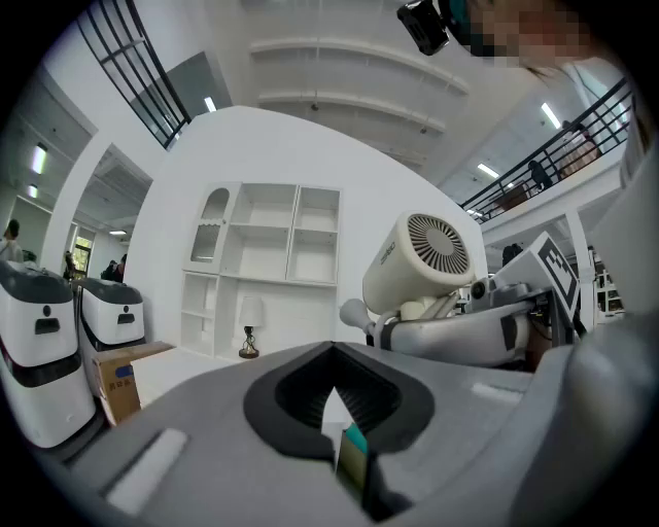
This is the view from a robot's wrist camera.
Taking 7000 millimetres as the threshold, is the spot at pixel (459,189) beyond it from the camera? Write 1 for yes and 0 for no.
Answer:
0
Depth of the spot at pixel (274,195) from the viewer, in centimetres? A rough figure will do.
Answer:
105 centimetres.
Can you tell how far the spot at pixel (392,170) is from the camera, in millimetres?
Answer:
1361 millimetres.
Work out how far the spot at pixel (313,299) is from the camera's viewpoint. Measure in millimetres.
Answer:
1059 millimetres.
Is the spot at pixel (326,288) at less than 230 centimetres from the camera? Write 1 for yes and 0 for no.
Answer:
1
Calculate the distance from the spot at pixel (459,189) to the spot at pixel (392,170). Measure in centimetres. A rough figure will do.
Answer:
443 centimetres.
